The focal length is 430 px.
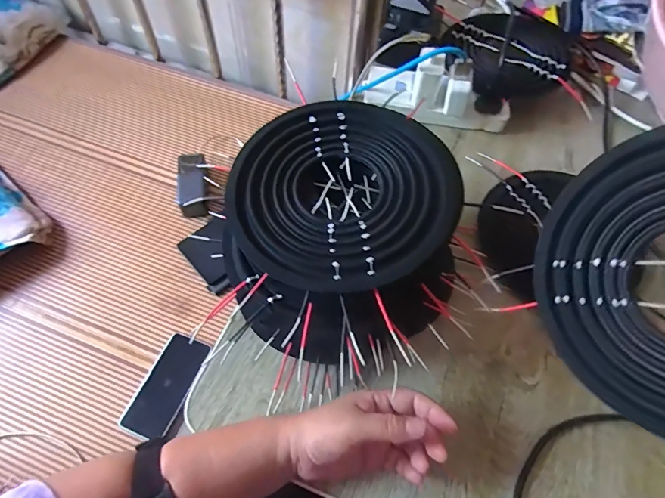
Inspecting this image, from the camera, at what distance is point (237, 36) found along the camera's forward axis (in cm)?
102.0

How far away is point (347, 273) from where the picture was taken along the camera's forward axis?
12.68 inches

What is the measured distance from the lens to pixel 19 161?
95.7cm

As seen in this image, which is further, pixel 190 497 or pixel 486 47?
pixel 486 47

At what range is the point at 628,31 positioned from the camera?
0.59 meters

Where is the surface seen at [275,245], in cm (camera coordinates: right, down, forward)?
(-4.4, -0.3, 33.3)

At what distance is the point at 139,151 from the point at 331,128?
1.05 m

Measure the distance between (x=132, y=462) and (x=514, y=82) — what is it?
611mm

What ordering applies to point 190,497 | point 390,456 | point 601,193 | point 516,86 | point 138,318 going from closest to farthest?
point 601,193 → point 190,497 → point 390,456 → point 516,86 → point 138,318

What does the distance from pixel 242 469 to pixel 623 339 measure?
0.28 metres

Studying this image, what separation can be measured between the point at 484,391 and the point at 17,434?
69.4 centimetres

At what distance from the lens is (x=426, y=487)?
375 millimetres

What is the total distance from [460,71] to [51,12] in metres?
1.11

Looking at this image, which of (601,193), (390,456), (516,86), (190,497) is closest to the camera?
(601,193)

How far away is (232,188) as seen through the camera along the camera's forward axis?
1.160ft

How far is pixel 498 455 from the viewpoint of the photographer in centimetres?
38.7

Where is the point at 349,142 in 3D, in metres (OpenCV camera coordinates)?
(0.015, -0.093, 0.376)

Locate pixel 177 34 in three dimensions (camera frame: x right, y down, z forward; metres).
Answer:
(-0.397, -0.551, 1.114)

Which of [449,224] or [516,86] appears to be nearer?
[449,224]

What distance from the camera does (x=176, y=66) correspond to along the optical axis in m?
1.16

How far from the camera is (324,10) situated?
2.945 feet

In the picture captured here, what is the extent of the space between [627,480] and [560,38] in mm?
561

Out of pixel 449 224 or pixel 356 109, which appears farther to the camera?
pixel 356 109
